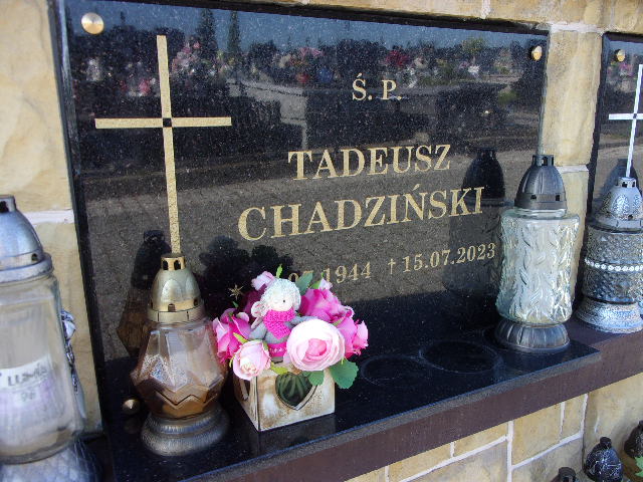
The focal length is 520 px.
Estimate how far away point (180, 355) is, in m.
0.59
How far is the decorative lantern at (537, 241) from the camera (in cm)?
90.8
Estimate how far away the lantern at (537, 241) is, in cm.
90.8
